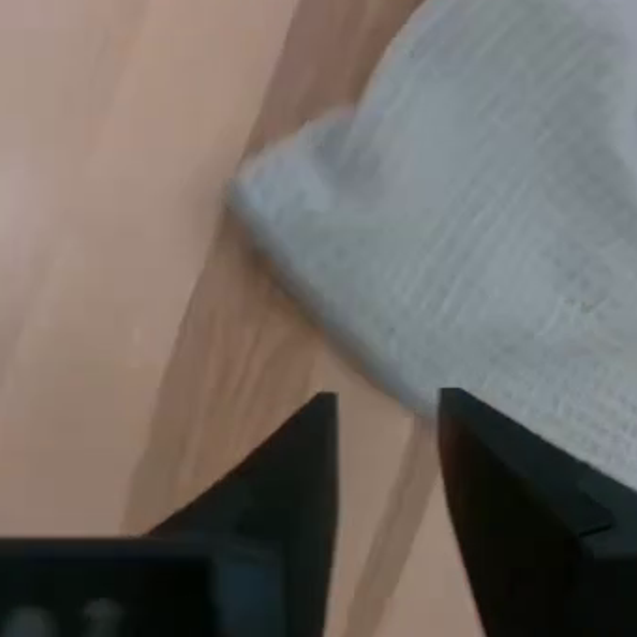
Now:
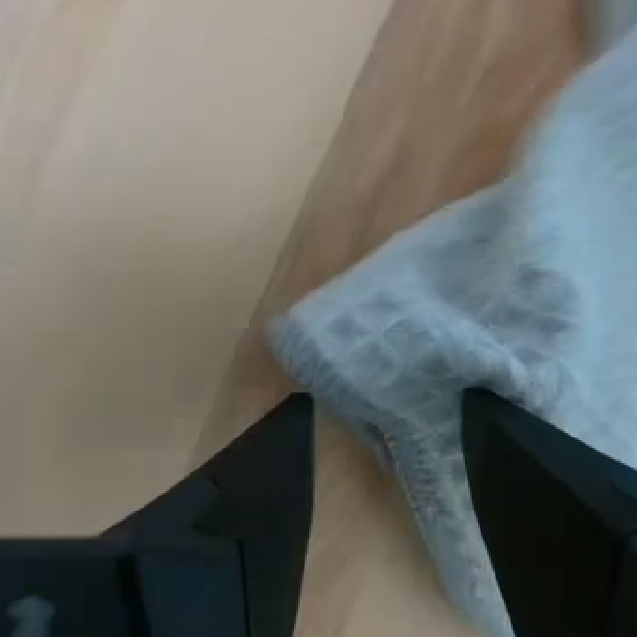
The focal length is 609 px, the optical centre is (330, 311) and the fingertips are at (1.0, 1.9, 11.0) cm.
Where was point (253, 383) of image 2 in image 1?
[223, 240]
